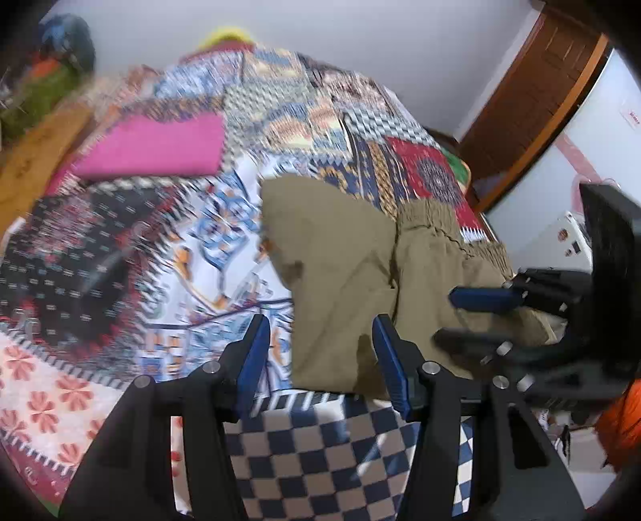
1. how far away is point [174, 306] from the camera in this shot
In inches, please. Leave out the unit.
6.8
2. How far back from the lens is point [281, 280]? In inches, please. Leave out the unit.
7.3
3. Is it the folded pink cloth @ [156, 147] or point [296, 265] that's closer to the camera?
point [296, 265]
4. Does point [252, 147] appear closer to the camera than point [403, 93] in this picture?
Yes.
